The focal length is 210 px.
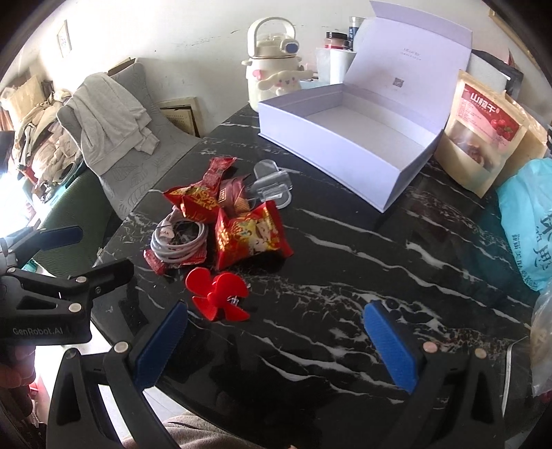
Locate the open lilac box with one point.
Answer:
[345, 137]

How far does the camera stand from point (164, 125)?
2.349 ft

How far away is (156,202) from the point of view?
0.763 ft

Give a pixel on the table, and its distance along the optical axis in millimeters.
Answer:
(345, 283), 168 millimeters

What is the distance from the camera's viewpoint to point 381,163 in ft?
0.567

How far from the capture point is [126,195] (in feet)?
1.979

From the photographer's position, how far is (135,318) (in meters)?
0.155

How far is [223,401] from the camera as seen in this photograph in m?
0.119

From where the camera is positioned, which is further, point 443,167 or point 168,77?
point 168,77

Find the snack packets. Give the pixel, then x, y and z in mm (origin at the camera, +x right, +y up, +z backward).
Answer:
(249, 237), at (-19, 2, -161)

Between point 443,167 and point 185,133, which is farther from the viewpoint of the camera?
point 185,133

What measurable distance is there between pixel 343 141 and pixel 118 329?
289 mm

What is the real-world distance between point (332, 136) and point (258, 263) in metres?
0.150

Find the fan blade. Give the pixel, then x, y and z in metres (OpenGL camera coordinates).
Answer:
[216, 294], at (-0.040, -0.037, -0.138)

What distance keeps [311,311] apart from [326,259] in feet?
0.159

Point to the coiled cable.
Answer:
[179,241]

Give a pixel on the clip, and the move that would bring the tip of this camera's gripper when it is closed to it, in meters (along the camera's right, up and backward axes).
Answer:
(271,182), offset (-0.005, 0.093, -0.079)

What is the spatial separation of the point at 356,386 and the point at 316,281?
92mm

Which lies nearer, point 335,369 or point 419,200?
point 335,369

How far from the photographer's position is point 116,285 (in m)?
0.151

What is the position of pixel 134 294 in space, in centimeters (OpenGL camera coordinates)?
(-13.6, -5.3, -16.8)

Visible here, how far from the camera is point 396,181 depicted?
6.74 inches

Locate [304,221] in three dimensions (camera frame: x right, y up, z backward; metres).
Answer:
(0.029, 0.017, -0.205)
